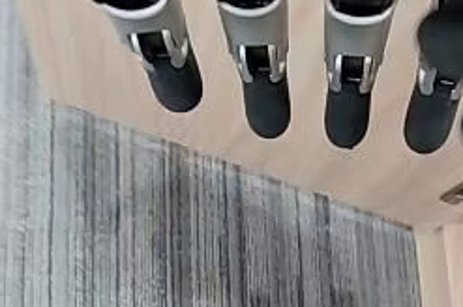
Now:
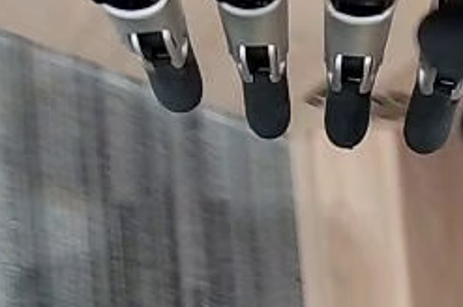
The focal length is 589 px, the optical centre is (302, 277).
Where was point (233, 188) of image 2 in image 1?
[360, 280]
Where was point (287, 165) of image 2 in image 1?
[413, 259]
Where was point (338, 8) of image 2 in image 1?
on the gripper
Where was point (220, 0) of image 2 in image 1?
on the gripper
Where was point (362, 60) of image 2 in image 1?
on the gripper
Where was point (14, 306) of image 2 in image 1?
out of view
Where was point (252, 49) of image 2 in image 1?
on the gripper
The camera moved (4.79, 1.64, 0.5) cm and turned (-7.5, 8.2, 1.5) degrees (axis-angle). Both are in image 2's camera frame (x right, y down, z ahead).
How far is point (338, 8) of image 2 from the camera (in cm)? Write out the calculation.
Same point in image 1: it moves with the camera, so can't triangulate
Depth ≈ 13.4 cm
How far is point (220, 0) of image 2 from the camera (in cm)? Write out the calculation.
Same point in image 1: it moves with the camera, so can't triangulate
Depth ≈ 14.1 cm
